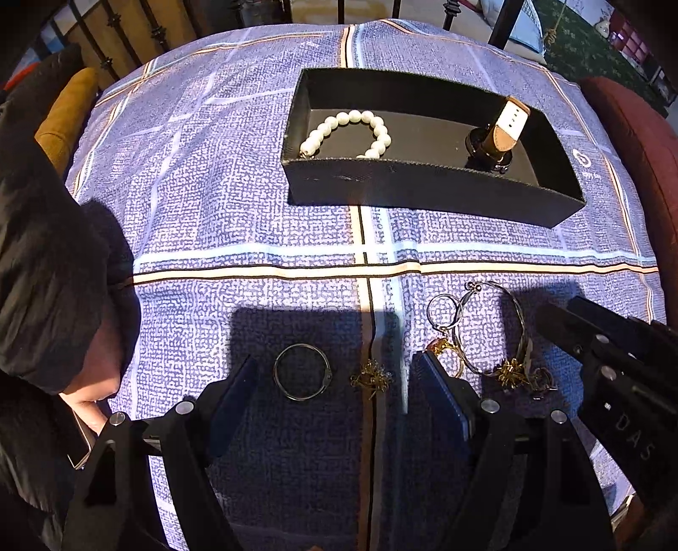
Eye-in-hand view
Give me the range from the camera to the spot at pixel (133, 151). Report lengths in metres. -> It's roughly 0.170 m from the lens.
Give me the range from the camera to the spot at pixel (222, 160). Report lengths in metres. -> It's roughly 0.160 m from the lens.
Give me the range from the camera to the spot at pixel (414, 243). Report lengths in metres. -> It's roughly 0.149 m from the lens.
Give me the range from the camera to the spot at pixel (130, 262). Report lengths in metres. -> It's roughly 0.144 m from the lens.
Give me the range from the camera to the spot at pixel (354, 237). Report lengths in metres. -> It's roughly 0.151 m from the lens.
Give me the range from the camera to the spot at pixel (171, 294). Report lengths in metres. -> It's roughly 0.138 m from the lens.
